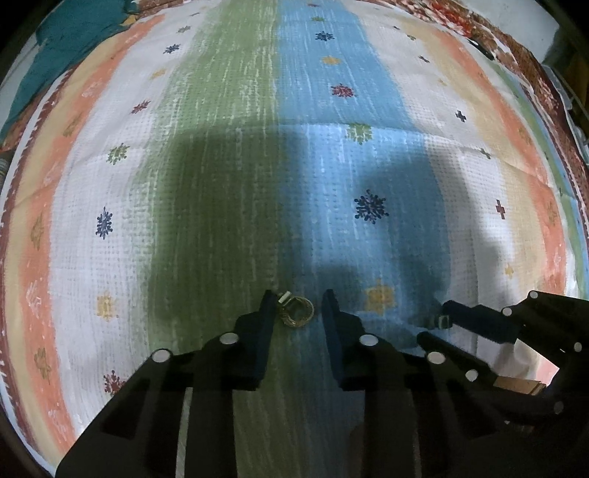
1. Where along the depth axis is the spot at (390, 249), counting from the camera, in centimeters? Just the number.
13.5
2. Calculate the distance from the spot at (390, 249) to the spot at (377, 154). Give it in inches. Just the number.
2.7
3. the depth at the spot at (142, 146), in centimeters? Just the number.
13.3
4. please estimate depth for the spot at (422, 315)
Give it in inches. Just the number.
5.1
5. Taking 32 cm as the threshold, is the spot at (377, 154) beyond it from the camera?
No
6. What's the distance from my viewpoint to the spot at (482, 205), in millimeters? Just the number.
147
